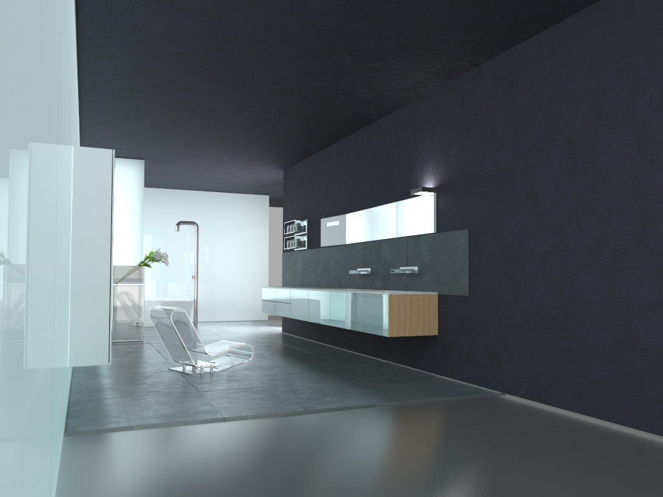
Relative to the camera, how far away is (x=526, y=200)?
19.8 ft

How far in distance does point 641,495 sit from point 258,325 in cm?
1250

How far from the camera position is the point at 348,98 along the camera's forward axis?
8.07m

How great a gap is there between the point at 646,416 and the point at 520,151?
2890 mm

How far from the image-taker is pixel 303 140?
10532 mm

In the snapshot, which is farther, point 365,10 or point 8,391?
point 365,10

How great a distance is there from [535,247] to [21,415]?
17.6 ft

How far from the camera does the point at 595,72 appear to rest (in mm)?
5233

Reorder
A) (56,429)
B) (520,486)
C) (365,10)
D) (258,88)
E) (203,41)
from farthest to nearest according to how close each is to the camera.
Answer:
(258,88) → (203,41) → (365,10) → (520,486) → (56,429)

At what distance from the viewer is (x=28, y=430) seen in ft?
5.11

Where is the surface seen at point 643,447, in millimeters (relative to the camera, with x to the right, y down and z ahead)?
(2368, 1417, 4360)

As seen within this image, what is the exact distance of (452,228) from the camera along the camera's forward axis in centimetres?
723

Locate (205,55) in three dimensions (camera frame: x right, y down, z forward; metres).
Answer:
(-1.44, -2.34, 6.55)

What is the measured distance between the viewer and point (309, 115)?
8.91m

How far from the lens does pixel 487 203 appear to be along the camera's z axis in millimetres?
6606

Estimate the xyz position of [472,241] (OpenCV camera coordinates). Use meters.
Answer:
(1.69, -0.23, 6.85)

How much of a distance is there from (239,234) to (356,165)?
782 cm

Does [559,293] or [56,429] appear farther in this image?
[559,293]

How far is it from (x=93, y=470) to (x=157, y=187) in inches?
517

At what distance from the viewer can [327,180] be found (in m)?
11.0

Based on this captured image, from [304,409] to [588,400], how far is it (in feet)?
8.59

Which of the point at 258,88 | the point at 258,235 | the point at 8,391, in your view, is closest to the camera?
the point at 8,391

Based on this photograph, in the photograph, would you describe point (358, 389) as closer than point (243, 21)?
No
